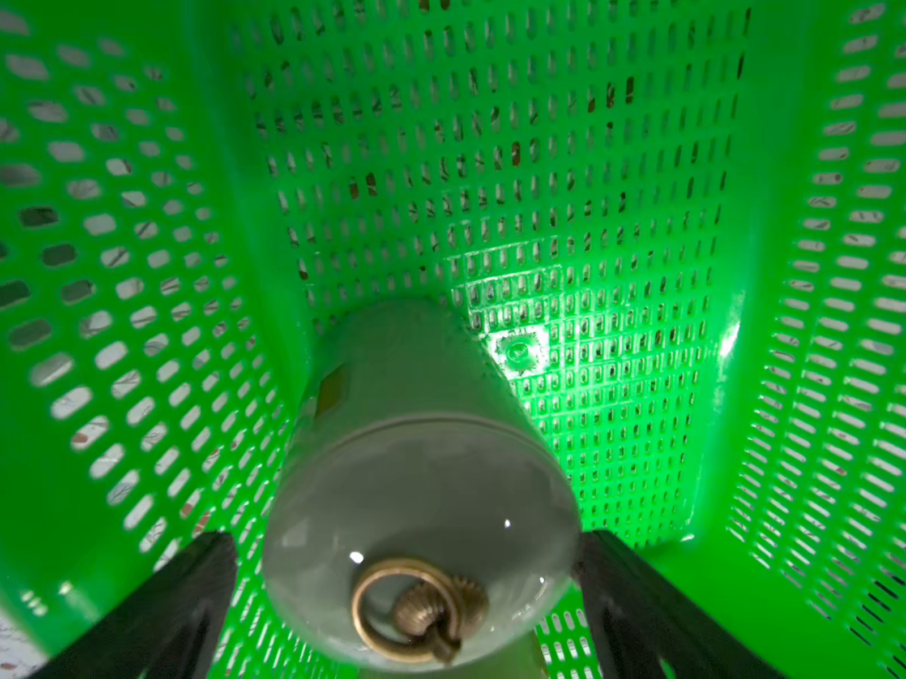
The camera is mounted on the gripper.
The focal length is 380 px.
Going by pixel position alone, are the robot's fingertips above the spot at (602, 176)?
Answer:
no
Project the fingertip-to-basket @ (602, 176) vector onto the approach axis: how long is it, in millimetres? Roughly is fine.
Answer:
about 86 mm
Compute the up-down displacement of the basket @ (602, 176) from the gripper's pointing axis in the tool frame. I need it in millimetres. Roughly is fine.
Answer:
up: 74 mm
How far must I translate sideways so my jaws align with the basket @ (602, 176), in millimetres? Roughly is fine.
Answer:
right: 68 mm
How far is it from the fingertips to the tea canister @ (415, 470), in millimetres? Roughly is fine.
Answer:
about 31 mm
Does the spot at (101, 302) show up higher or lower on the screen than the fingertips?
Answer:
higher
